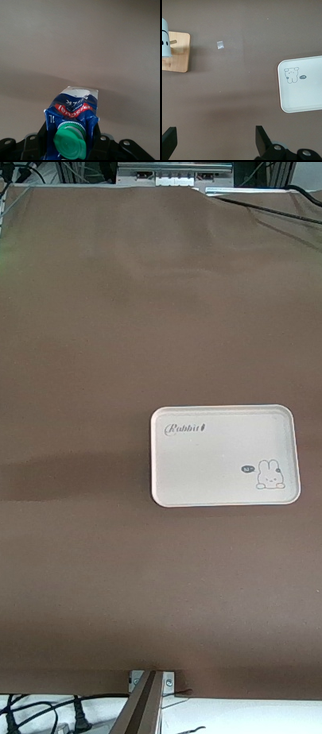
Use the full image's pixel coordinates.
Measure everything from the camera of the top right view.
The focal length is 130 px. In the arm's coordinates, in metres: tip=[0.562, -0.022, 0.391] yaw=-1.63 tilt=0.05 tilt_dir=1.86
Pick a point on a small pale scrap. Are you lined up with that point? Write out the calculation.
Small pale scrap: at (221, 45)
Spot straight below the gripper: (227, 83)
Error right in the picture ≈ -0.021 m
Error up in the picture ≈ 0.158 m
Picture right, in the arm's axes = (cos(yaw), sin(yaw)) = (cos(-1.63), sin(-1.63)) = (-0.059, -0.998)
Picture up, in the arm's axes = (-sin(yaw), cos(yaw)) = (0.998, -0.059)
Move = error right · picture right + error up · picture up = -0.021 · (-0.059, -0.998) + 0.158 · (0.998, -0.059) = (0.159, 0.012) m
New position = tip + move = (0.562, -0.022) + (0.159, 0.012) = (0.721, -0.010) m
Length of the move = √(0.159² + 0.012²) = 0.159 m
Lined up (within 0.02 m)? 0.159 ≥ 0.02, so no
